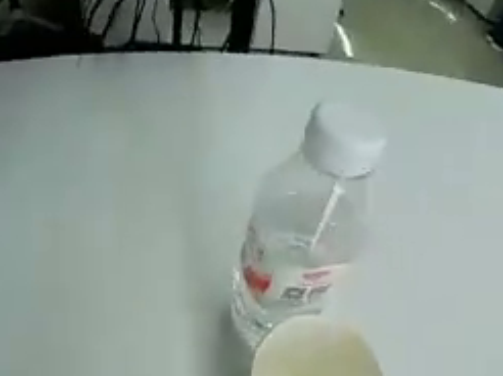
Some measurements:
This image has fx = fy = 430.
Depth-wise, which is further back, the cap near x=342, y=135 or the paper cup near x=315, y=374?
The paper cup
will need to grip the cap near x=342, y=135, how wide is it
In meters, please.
About 0.031 meters
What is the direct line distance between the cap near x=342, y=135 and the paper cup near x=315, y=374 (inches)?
About 5.6 inches
